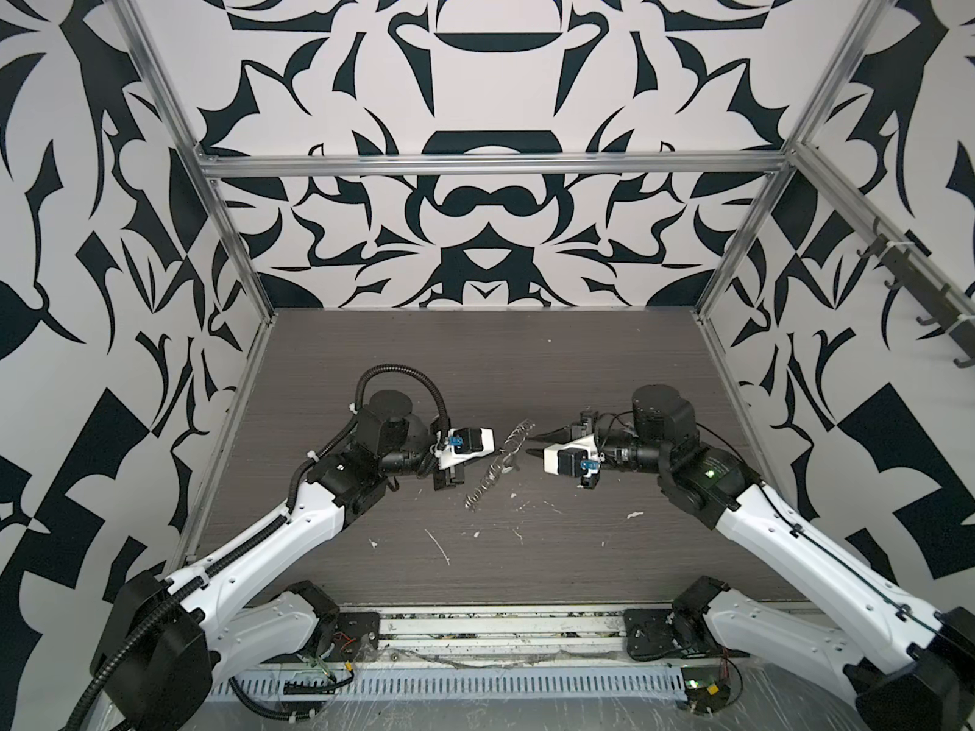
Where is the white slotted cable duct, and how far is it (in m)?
(456, 683), 0.717 m
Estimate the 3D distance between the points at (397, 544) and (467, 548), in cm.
13.0
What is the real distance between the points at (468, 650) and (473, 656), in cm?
1.6
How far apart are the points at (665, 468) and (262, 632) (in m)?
0.522
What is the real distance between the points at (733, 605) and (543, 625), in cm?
29.4
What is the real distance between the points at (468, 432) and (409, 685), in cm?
44.2
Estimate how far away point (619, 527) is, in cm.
87.0
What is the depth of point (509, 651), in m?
0.742
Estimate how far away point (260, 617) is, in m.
0.574
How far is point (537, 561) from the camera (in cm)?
83.9
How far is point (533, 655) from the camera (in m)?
0.742
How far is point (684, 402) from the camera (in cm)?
54.2
